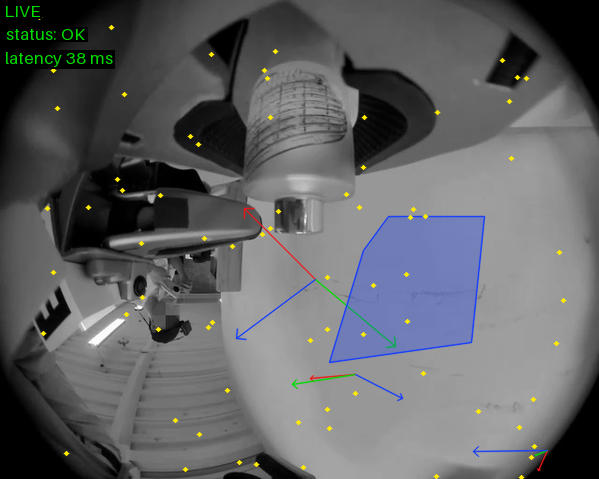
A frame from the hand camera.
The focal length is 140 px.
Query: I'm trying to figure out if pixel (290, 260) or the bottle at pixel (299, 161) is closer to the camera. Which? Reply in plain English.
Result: The bottle at pixel (299, 161) is closer.
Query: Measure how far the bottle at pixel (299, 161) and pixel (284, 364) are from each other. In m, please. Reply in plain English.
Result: 0.496 meters
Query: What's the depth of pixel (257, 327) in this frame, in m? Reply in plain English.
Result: Pixel (257, 327) sits about 0.517 meters away.
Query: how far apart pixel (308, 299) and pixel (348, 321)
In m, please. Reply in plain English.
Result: Somewhere around 0.099 meters.
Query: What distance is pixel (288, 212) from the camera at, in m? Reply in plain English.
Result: I'd say 0.073 meters.
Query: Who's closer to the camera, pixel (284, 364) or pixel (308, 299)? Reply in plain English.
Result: That's pixel (308, 299).
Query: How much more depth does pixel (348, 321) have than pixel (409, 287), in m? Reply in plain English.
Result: 0.061 meters farther.
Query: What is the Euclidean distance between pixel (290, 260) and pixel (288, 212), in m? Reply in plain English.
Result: Looks like 0.293 meters.
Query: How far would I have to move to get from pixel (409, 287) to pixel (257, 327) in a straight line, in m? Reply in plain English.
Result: Somewhere around 0.570 meters.
